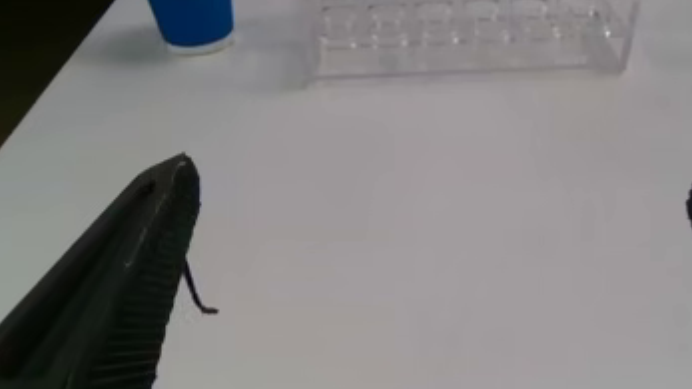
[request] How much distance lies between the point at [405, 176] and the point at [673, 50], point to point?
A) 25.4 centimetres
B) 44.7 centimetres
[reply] A
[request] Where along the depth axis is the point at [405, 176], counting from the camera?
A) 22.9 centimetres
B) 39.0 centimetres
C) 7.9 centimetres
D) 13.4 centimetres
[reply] B
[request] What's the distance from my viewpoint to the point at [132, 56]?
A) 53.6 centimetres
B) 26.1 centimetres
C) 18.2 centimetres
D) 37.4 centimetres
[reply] A
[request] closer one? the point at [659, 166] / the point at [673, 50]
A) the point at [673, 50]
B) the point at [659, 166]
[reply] B
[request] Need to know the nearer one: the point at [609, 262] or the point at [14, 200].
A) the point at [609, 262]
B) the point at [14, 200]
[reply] A
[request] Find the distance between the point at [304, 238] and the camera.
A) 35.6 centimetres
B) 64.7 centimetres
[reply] A
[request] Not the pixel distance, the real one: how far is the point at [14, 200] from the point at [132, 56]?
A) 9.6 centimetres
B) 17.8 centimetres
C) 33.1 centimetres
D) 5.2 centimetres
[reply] B
